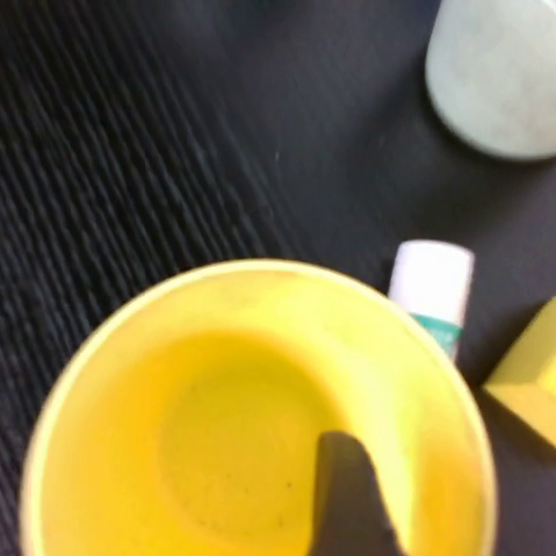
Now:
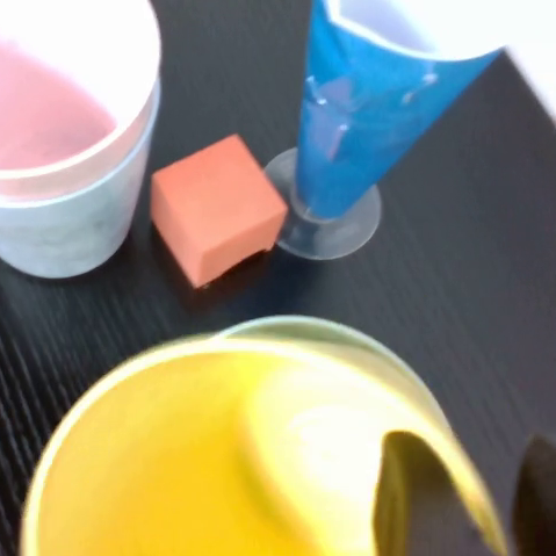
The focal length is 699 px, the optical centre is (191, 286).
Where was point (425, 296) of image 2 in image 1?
out of view
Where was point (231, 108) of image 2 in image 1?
out of view
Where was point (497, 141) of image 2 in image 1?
out of view
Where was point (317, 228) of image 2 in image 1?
out of view
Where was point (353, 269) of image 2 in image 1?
out of view
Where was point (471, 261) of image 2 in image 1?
out of view
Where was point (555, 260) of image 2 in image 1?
out of view
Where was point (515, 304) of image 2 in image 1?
out of view
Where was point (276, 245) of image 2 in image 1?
out of view
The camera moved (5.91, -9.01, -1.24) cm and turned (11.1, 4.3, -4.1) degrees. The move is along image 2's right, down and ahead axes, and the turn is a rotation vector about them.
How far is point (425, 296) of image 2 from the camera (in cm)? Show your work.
In image 1: out of view, so can't triangulate
Depth ≈ 30.3 cm
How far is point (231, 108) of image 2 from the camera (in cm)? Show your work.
In image 1: out of view, so can't triangulate
Depth ≈ 33.2 cm
